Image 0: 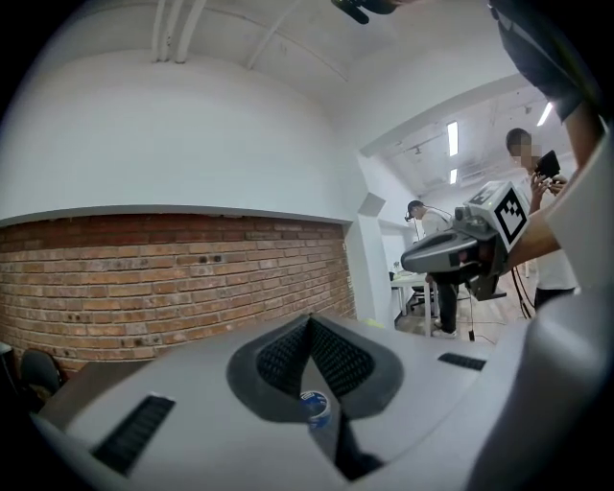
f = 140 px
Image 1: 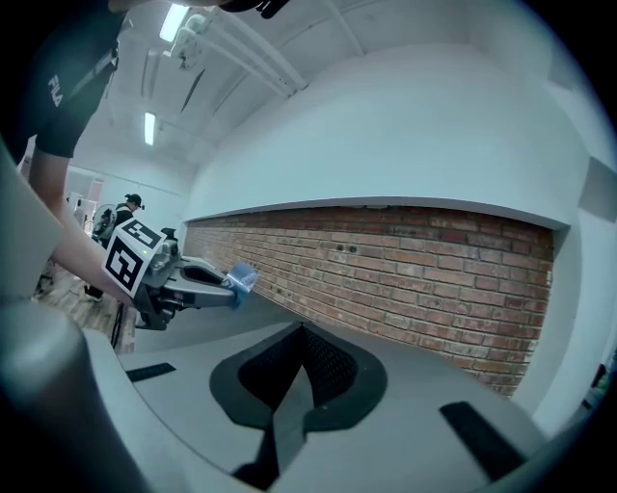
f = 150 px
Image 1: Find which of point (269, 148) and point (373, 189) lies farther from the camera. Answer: point (269, 148)
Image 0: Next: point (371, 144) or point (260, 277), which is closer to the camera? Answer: point (260, 277)
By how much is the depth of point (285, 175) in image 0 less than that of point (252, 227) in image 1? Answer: 15.7 inches
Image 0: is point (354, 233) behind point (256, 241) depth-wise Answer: yep
